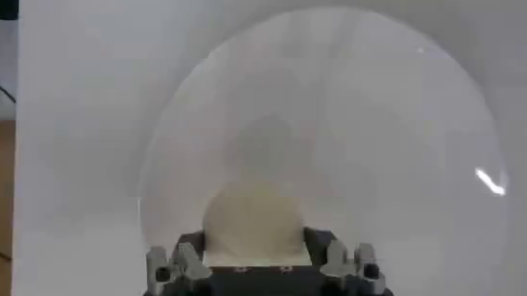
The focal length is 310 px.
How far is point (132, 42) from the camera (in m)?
0.249
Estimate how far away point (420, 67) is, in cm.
25.1
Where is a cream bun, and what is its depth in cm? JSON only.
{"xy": [253, 222], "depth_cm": 19.6}
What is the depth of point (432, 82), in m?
0.255
